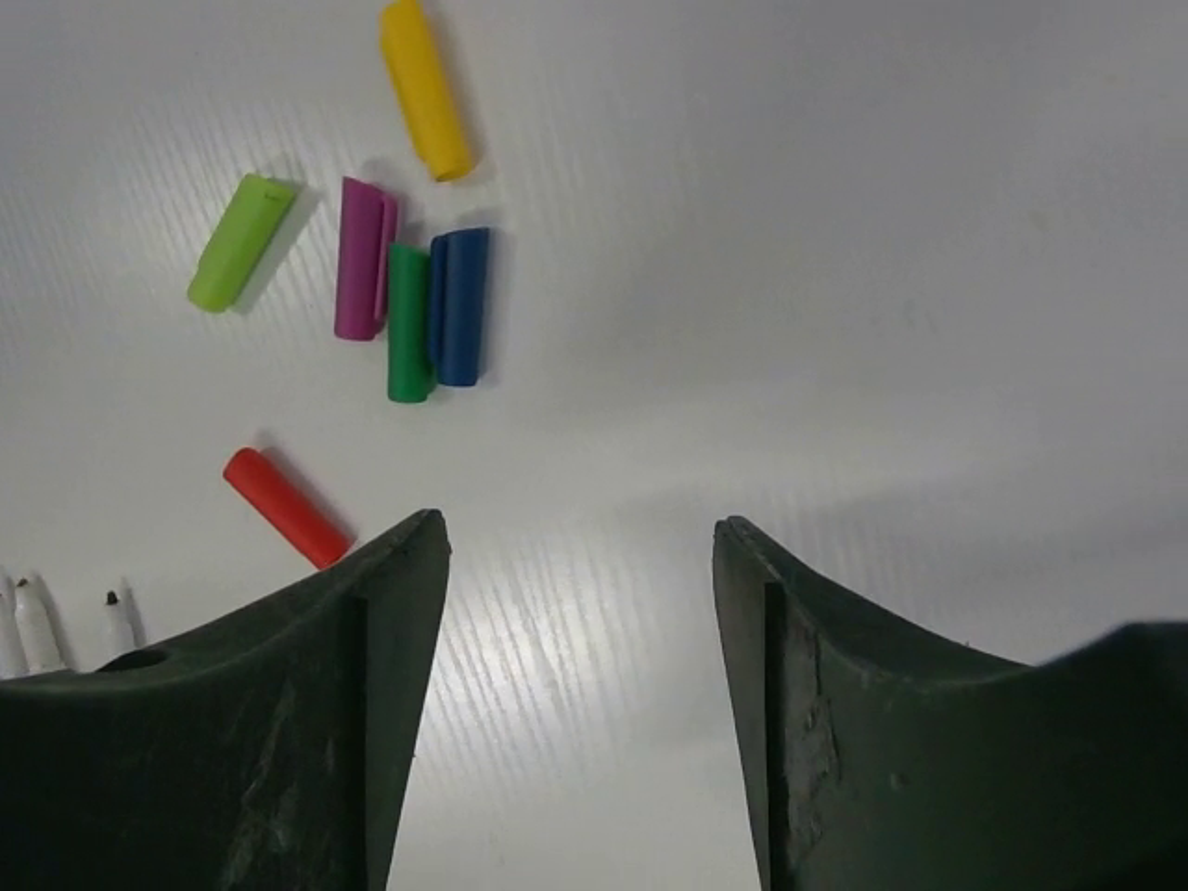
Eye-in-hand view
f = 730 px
Give the depth of the purple cap at (368, 208) relative to the camera. [cm]
=> Roughly 18.7 centimetres.
How long does the purple cap at (368, 208) measure from end to end? [cm]
=> Roughly 4.0 centimetres.
How far should the jaws open to grab the purple cap at (368, 208)? [cm]
=> Roughly 1.2 centimetres.
